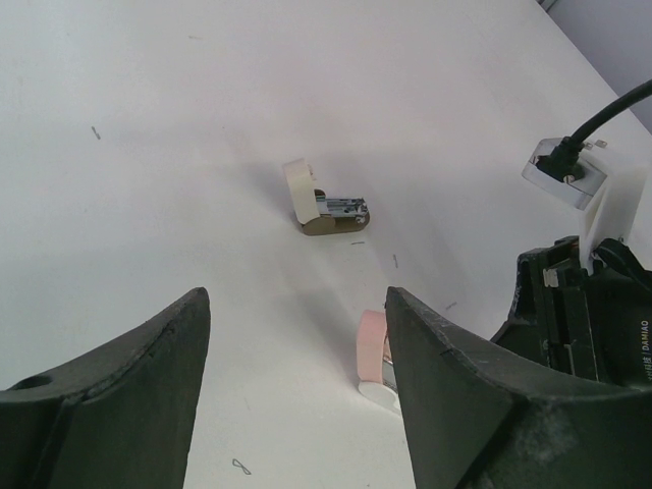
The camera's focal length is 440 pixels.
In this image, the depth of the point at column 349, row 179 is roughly three hundred ninety millimetres.
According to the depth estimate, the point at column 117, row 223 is two hundred eighty-seven millimetres from the camera.
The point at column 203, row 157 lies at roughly three hundred forty-two millimetres from the camera.
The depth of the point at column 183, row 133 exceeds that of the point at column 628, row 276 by one hundred twenty-seven millimetres.
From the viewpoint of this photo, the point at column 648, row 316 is two hundred eight millimetres away.
